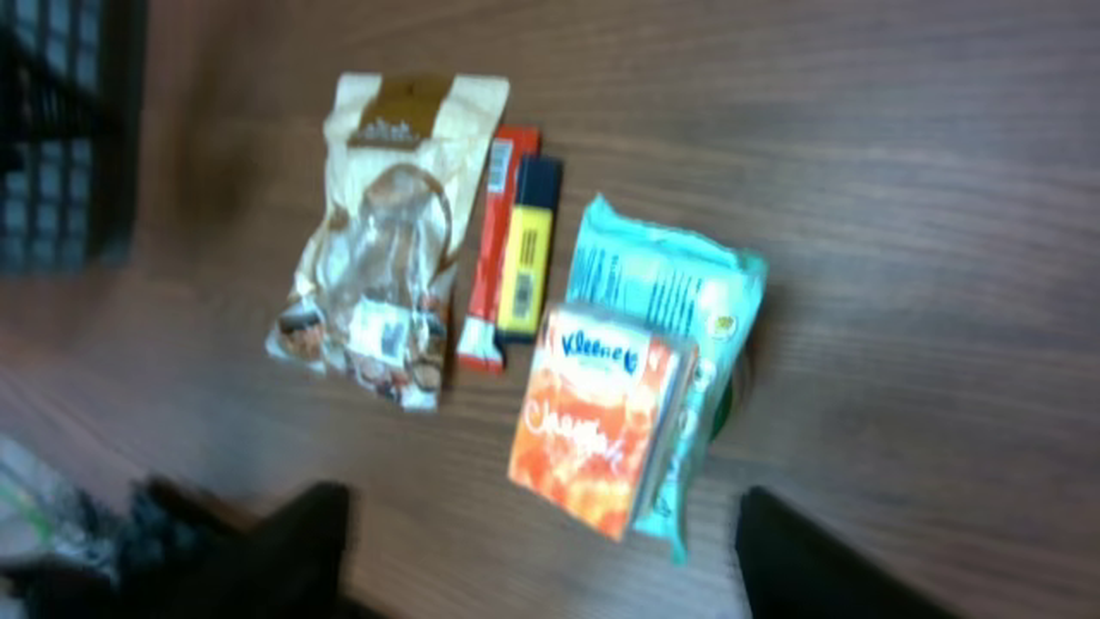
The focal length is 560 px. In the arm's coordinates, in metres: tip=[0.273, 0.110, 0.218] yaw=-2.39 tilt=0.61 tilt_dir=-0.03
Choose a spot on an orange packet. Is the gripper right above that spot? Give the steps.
Orange packet: at (612, 370)
Where the gripper would land: (687, 403)
Gap right in the image ≈ -0.022 m
Gap up in the image ≈ 0.012 m
Image right, in the arm's axes = (cos(yaw), sin(yaw)) = (cos(-2.39), sin(-2.39)) = (-0.731, -0.683)
Image up, in the arm's axes = (-sin(yaw), cos(yaw)) = (0.683, -0.731)
Move = gap right · image right + gap up · image up = -0.022 · (-0.731, -0.683) + 0.012 · (0.683, -0.731) = (0.024, 0.006) m
Goal = tip + move = (0.273, 0.110) + (0.024, 0.006) = (0.297, 0.116) m
Distance to move = √(0.024² + 0.006²) = 0.025 m
Lined up (within 0.02 m)? 0.025 ≥ 0.02, so no
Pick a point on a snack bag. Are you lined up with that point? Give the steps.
Snack bag: at (361, 327)
Where the gripper would land: (687, 403)
Gap right in the image ≈ -0.240 m
Gap up in the image ≈ 0.016 m
Image right, in the arm's axes = (cos(yaw), sin(yaw)) = (cos(-2.39), sin(-2.39)) = (-0.731, -0.683)
Image up, in the arm's axes = (-sin(yaw), cos(yaw)) = (0.683, -0.731)
Move = gap right · image right + gap up · image up = -0.240 · (-0.731, -0.683) + 0.016 · (0.683, -0.731) = (0.186, 0.152) m
Goal = tip + move = (0.273, 0.110) + (0.186, 0.152) = (0.459, 0.262) m
Distance to move = √(0.186² + 0.152²) = 0.240 m
Lined up (within 0.02 m)? 0.240 ≥ 0.02, so no
